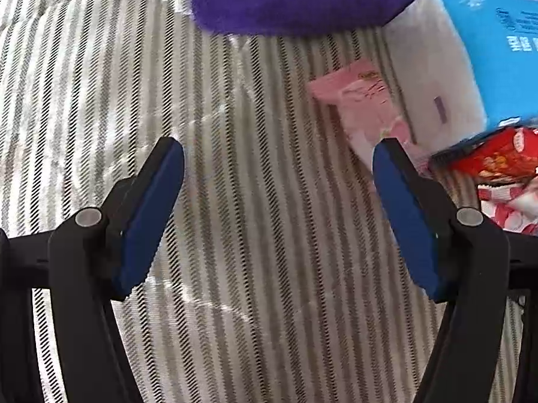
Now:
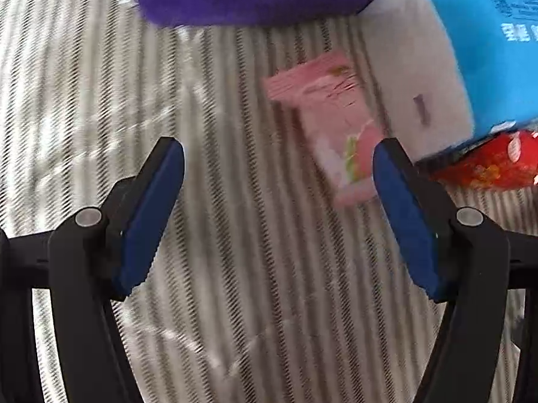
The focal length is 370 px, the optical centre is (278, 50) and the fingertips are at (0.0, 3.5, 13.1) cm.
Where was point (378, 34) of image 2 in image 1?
[401, 44]
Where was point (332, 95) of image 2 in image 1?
[367, 96]
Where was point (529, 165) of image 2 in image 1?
[531, 156]
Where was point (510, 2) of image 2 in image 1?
[514, 18]
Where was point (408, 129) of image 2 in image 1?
[429, 125]
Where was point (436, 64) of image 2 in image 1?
[453, 70]
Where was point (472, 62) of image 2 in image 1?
[482, 69]
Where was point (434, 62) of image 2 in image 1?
[451, 68]
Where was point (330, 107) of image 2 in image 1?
[365, 106]
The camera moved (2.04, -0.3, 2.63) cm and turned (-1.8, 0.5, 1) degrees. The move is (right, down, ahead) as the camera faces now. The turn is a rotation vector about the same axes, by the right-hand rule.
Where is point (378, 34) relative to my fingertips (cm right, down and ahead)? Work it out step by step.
Same point in image 1: (401, 44)
Lens distortion: too large to triangulate
Depth by eye ≈ 18.9 cm
Right of the camera ≈ 5.3 cm
Down from the camera ≈ -0.8 cm
Offset = (right, down, depth) − fingertips = (5.3, -0.8, 18.9) − (0.0, 3.5, 13.1) = (5.3, -4.3, 5.8) cm
Between the fingers? no
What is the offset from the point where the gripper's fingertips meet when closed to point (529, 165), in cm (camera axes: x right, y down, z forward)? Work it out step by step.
Same point in image 1: (531, 156)
Lens distortion: large, but it has little effect on this depth
Corrected for the turn = (531, 156) rotated by (1.8, -0.5, -1) degrees = (526, 139)
Shift in y = 139 − 165 = -26 px
Pixels from centre = 139 − 50 = 89 px
Depth = (focal length × move down − pixels from centre × move ahead) ÷ shift = (370 × (-0.3) − 89 × 2.63) ÷ (-26) = (-111 − 234.07) ÷ (-26) = -345.07 ÷ (-26) = 13.3 cm
Right of the camera ≈ 11.4 cm
Down from the camera ≈ 5.2 cm
Offset = (right, down, depth) − fingertips = (11.4, 5.2, 13.3) − (0.0, 3.5, 13.1) = (11.4, 1.7, 0.2) cm
Between the fingers? no
